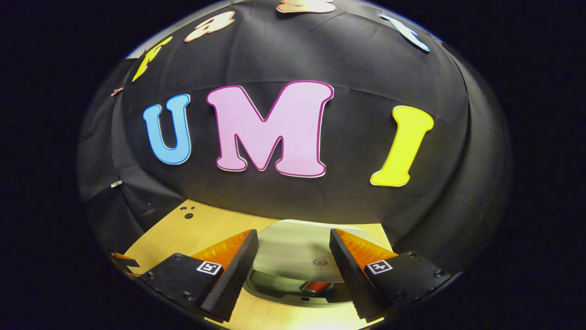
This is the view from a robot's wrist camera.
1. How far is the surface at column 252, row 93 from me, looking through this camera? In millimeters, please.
around 313 millimeters
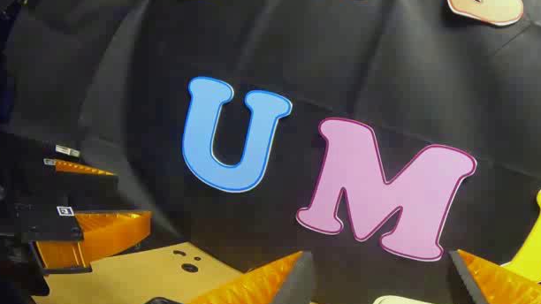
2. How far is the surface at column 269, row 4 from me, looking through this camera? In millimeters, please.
around 653 millimeters
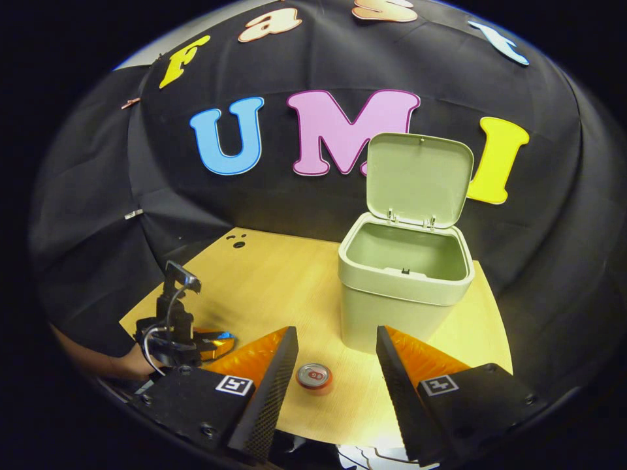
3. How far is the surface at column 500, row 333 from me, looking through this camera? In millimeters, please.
around 308 millimeters
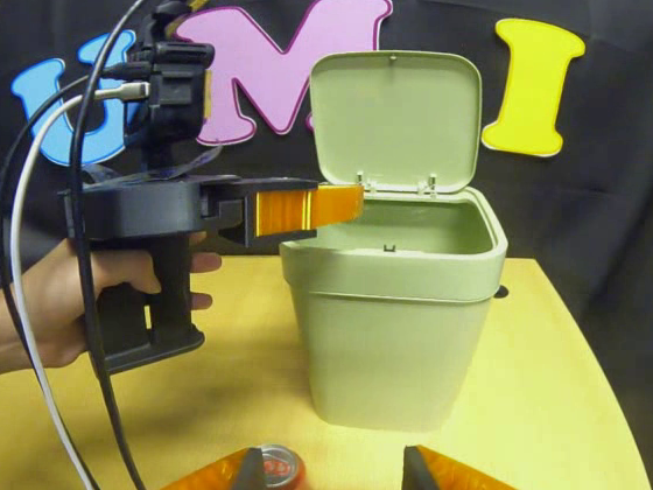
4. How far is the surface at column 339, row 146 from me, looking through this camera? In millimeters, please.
around 429 millimeters
